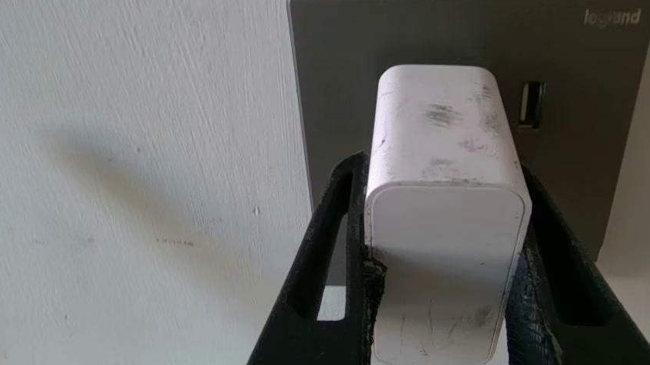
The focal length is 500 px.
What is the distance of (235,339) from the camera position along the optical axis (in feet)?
0.61

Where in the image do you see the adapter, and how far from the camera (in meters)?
[446,217], 0.087 meters

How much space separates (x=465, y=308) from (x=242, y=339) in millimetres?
108

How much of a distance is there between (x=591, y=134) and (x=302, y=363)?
3.66 inches

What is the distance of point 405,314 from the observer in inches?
4.04

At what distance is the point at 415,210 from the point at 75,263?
0.455ft

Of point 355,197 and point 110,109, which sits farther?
point 110,109

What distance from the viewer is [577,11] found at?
0.353 ft

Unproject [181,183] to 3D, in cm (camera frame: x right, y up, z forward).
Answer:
(-4.3, 0.0, 15.8)

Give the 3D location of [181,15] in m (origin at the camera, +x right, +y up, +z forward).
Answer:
(-0.036, 0.042, 0.133)

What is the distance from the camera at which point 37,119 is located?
156 millimetres

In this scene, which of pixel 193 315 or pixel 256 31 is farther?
pixel 193 315

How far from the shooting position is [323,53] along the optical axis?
12.2 cm

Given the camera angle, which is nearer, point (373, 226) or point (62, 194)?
point (373, 226)

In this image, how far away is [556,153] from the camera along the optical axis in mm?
123

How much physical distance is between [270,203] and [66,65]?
0.07m

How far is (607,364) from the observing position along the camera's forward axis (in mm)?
65

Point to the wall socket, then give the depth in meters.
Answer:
[589, 102], 0.116 meters

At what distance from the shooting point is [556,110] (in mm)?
118
